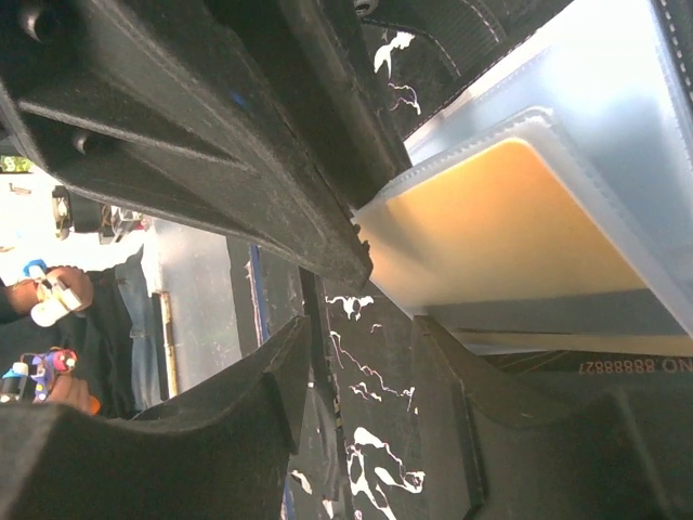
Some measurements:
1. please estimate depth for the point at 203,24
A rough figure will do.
around 3 inches
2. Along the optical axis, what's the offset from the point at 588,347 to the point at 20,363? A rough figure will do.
around 35 inches
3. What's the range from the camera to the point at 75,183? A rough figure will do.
around 4 inches
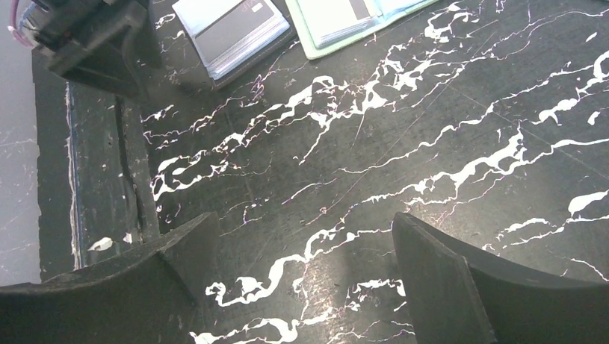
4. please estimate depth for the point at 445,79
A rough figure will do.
around 11 inches
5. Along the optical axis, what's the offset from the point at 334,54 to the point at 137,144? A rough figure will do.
around 2 inches
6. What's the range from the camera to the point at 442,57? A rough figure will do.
around 11 inches
